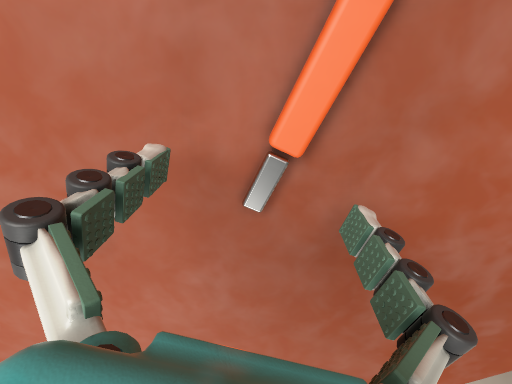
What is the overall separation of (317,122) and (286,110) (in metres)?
0.02

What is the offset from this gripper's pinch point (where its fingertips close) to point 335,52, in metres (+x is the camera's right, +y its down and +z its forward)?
(0.041, -0.076, -0.019)

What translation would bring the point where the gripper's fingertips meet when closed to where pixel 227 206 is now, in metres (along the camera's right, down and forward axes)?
(-0.027, 0.012, 0.049)

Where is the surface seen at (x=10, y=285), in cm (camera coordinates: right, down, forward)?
(-27.4, 10.4, 26.6)

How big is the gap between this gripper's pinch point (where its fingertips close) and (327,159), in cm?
6.0

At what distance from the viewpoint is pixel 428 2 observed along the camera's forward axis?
12.9 centimetres

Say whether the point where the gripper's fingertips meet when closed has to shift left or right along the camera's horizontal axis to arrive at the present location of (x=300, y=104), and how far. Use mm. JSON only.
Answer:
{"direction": "right", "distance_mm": 24}

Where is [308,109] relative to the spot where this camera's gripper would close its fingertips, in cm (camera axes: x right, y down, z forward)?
(2.9, -5.0, -0.4)

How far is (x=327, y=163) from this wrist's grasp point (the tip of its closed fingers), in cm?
6.0

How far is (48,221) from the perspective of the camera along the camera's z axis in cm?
7.0

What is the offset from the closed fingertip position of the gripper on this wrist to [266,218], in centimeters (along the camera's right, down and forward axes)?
(0.6, 2.2, 5.3)

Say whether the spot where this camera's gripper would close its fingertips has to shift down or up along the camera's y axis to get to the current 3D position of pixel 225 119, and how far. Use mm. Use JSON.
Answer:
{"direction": "up", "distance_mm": 50}

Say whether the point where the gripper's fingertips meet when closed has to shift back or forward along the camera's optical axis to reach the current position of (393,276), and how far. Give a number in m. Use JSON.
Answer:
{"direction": "back", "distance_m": 0.048}

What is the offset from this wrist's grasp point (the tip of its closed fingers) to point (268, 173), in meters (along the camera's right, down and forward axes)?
(0.006, -0.013, 0.024)

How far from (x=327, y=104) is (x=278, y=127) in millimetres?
32

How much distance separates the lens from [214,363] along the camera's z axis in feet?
0.14

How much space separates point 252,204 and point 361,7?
0.443ft

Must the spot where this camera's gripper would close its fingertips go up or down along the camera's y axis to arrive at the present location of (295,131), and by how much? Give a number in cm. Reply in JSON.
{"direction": "up", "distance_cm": 3.9}

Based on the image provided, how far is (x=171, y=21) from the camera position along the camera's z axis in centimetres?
14.0

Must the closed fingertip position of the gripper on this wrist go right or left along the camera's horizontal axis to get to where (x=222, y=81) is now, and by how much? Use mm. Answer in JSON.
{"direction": "left", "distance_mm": 24}
